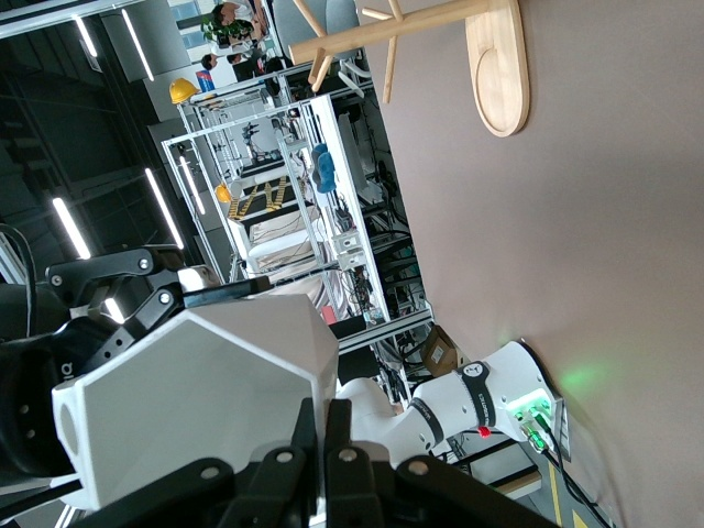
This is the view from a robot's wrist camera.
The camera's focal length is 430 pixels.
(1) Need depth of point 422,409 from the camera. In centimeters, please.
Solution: 78.6
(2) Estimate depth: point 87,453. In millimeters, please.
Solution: 154
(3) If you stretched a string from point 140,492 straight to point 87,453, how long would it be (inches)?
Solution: 2.8
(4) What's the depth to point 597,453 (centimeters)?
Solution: 72.3
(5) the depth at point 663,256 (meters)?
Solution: 0.451
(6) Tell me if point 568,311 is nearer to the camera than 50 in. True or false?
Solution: True.
